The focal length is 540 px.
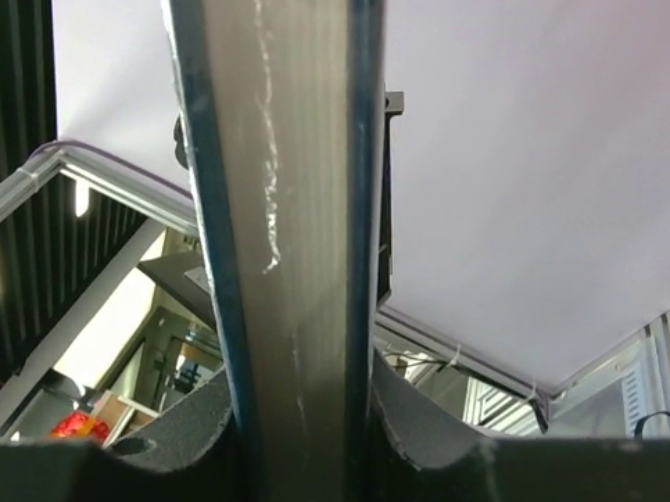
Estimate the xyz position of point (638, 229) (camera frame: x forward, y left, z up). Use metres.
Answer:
(0.671, -0.369, 0.026)

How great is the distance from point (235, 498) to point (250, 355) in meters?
0.027

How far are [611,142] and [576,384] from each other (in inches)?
16.76

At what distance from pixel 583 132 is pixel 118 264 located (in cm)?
435.4

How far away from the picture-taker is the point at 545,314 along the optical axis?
0.815 metres

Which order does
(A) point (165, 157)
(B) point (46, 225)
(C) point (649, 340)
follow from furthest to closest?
(B) point (46, 225)
(A) point (165, 157)
(C) point (649, 340)

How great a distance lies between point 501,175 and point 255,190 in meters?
0.657

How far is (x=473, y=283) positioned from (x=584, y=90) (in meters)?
0.327

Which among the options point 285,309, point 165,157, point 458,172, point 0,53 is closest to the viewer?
point 285,309

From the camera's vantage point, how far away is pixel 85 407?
3.816m

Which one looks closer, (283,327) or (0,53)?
(283,327)

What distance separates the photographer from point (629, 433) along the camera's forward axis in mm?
699

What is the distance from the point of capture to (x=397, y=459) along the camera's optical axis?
6.7 cm

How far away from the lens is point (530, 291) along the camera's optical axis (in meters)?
0.793

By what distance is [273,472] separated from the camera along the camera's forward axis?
0.288 ft

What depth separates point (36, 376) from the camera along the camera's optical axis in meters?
3.733

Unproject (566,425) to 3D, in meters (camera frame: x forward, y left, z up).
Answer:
(0.834, -0.354, -0.266)

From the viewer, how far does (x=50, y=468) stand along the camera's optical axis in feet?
0.110

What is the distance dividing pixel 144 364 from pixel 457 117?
412.7 centimetres

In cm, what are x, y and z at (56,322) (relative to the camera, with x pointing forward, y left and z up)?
(402.1, 212.1, -54.3)

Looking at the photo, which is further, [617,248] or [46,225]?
[46,225]

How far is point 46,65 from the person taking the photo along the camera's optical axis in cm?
262.9

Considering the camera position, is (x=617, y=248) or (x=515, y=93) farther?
(x=617, y=248)
